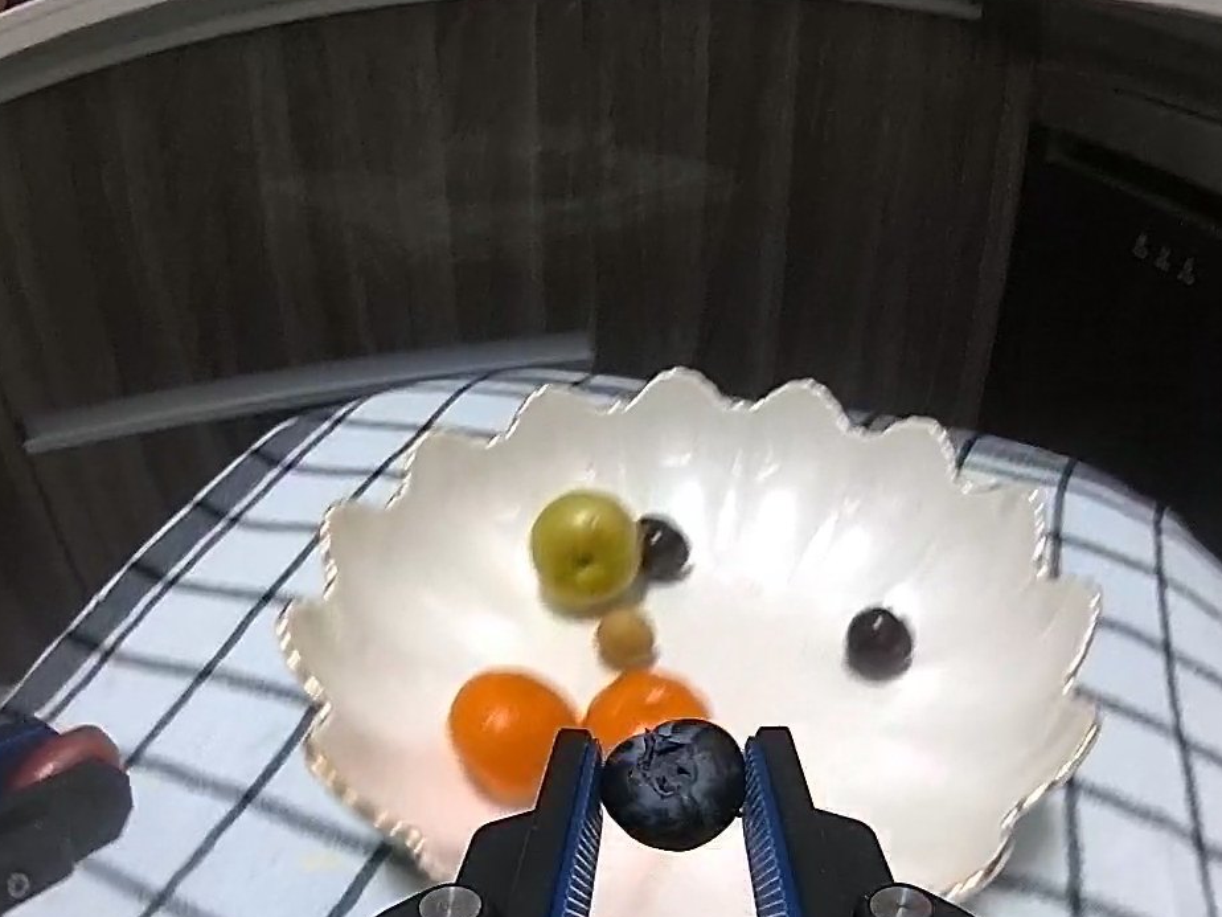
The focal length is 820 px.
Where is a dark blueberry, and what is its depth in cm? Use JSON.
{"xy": [673, 790], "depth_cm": 11.2}
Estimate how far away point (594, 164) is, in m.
0.631
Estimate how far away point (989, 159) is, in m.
0.694
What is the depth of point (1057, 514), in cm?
41.5
